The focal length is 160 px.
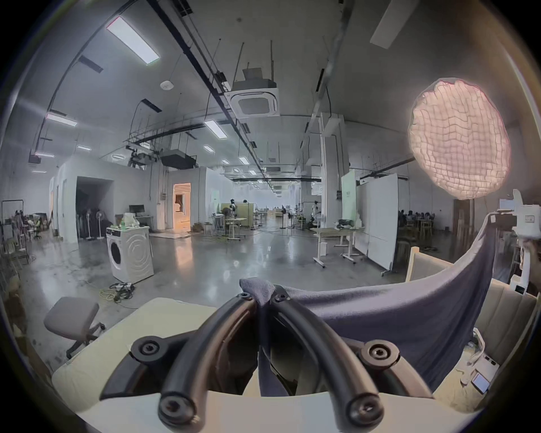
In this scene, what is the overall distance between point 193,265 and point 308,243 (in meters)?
3.455

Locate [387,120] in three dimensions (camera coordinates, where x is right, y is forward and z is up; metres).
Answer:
(4.975, 4.816, 4.126)

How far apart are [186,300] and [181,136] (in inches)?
270.11

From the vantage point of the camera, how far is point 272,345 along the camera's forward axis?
8.4 centimetres

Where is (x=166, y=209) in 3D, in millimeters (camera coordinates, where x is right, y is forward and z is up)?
(-4877, 6502, 360)

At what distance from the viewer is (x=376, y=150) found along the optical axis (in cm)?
590.9

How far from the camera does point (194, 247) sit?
13.943 feet

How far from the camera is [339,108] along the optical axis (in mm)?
4911

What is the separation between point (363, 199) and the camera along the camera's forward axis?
11.729 ft

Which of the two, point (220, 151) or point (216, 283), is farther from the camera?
point (220, 151)

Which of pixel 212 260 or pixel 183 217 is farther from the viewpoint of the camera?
pixel 183 217

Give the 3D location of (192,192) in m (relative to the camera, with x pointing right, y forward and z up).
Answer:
(-3.545, 6.623, 1.110)

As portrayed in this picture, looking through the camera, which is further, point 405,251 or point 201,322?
point 405,251

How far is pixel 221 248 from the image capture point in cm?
439.9

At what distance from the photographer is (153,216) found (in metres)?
5.868

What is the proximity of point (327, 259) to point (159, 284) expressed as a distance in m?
3.386

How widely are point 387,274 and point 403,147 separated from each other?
24.790ft

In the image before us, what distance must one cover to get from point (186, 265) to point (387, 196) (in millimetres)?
4175

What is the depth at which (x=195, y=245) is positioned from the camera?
4575 mm

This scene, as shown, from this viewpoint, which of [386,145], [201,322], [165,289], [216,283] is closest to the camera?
[201,322]

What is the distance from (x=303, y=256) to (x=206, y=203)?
15.922 ft

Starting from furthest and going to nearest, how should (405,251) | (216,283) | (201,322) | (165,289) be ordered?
1. (405,251)
2. (216,283)
3. (165,289)
4. (201,322)

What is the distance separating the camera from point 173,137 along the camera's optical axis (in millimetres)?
5747
